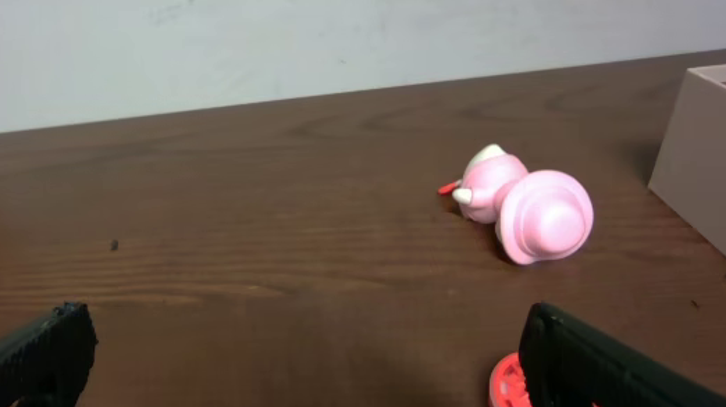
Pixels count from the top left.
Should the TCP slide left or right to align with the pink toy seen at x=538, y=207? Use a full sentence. From the hand's current position, the pink toy seen at x=538, y=207 is to the right.
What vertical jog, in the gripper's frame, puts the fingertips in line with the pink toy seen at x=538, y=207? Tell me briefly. You'd move 80 mm down.
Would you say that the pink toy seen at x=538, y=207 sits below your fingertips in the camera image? No.
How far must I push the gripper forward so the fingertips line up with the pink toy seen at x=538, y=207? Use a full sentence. Measured along the approach axis, the fingertips are short of the pink toy seen at x=538, y=207 by 182 mm.
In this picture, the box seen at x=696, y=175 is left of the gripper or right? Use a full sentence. The lateral correction needed for the box is to the right.
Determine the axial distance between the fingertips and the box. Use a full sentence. Moving straight along its axis, the tool tip reaches the level of the box after 220 mm.
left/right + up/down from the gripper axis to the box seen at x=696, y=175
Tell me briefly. You'd move 289 mm right and 76 mm down.
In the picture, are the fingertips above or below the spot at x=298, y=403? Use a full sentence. The fingertips appear above the spot at x=298, y=403 in the picture.
